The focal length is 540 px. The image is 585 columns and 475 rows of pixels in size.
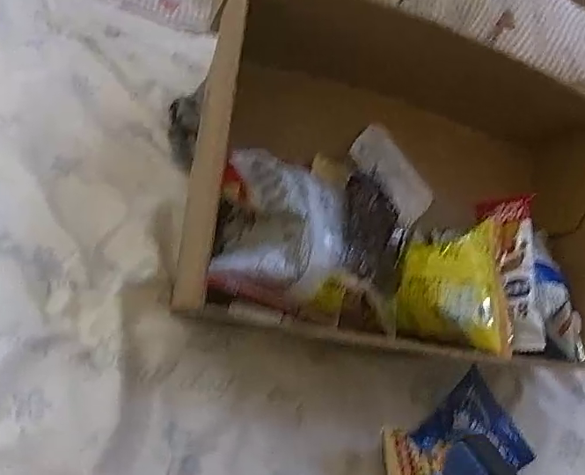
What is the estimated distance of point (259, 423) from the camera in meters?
0.284

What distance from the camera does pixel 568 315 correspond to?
1.085 ft

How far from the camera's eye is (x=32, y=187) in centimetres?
32.5

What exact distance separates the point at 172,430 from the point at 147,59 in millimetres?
334

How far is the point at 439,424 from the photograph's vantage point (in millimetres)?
312

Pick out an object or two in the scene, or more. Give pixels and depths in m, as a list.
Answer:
- open cardboard box [412, 69]: 0.349 m
- yellow bag [451, 281]: 0.303 m

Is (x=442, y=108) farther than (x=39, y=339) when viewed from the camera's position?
Yes

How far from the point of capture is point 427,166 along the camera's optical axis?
0.393 m

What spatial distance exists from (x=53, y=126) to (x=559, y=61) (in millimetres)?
498

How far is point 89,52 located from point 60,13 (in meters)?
0.073

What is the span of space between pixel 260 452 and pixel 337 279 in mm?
101

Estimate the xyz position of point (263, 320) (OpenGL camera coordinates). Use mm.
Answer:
(-12, -36, -235)

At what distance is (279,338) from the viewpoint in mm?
320

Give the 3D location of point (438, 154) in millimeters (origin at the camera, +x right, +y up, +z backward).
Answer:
(111, 63, -398)

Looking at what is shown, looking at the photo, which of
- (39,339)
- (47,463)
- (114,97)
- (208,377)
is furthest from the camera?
(114,97)

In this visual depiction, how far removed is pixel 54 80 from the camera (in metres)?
0.400

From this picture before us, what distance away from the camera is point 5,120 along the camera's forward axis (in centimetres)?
35.4

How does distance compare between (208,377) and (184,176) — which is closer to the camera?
(208,377)
